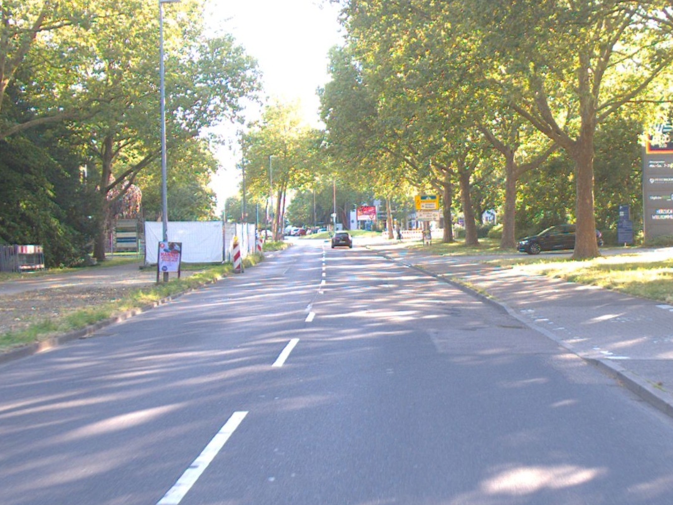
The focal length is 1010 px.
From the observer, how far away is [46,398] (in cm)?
1050

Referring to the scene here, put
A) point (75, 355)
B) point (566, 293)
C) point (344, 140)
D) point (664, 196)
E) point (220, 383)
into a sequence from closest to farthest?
point (220, 383), point (75, 355), point (566, 293), point (664, 196), point (344, 140)

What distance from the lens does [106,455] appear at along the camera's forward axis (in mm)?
7353

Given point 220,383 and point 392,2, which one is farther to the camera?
point 392,2

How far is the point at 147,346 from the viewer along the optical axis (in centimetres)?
1560

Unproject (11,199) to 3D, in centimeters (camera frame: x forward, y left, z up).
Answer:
(4712, 1452, 231)

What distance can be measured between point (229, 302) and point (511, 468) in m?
19.2

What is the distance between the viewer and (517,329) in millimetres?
17391

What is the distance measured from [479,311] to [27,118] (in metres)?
35.6

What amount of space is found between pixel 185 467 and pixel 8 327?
1226 centimetres

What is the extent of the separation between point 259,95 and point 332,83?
1434cm

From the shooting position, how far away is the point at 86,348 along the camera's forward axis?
15.7m

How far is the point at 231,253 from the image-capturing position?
4795 cm

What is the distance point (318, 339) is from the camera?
1524 centimetres

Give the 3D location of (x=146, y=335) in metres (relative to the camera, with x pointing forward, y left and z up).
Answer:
(17.71, 3.22, -1.35)

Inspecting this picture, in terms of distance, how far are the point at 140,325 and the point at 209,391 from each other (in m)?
9.62

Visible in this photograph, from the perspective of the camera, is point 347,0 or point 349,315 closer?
point 349,315

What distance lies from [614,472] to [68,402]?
5.67m

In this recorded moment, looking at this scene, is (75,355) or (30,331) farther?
(30,331)

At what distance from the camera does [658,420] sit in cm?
840

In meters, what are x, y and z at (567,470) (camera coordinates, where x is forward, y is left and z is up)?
(6.62, -1.52, -1.37)

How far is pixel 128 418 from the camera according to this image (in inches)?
352

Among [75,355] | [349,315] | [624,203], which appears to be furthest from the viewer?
[624,203]
